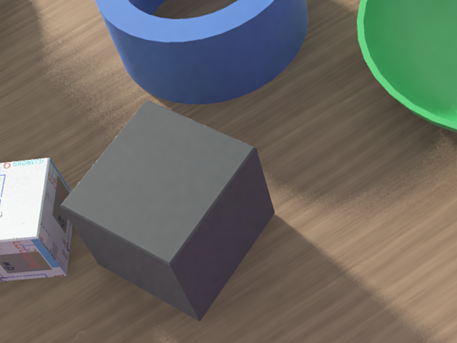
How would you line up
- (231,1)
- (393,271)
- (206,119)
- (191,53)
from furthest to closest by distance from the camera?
(231,1), (206,119), (191,53), (393,271)

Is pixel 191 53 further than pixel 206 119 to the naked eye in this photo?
No

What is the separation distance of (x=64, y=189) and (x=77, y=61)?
0.314 ft

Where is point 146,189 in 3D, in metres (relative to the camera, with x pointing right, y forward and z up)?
(-0.033, 0.360, -0.007)

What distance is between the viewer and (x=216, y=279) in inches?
14.90

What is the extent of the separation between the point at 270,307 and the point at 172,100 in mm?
129

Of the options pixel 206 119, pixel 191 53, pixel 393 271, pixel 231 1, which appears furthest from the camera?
pixel 231 1

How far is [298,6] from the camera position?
44.1cm

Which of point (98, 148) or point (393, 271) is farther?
point (98, 148)

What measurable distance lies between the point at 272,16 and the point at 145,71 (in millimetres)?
71

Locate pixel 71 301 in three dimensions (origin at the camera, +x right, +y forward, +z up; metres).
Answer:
(-0.071, 0.401, -0.059)

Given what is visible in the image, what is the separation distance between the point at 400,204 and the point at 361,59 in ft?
0.29

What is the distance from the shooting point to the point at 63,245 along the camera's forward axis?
408mm

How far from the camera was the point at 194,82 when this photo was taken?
435mm

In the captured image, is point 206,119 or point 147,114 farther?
point 206,119

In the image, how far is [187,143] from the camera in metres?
0.37

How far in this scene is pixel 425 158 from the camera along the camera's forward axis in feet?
1.33

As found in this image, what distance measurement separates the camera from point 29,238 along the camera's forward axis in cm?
37.9

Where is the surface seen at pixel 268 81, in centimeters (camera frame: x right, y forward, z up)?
(2.1, 44.8, 4.6)

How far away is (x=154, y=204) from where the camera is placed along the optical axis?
35.5 cm

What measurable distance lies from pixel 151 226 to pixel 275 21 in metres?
0.13

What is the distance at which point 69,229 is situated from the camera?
1.372 feet

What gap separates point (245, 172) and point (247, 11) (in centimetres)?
9.1
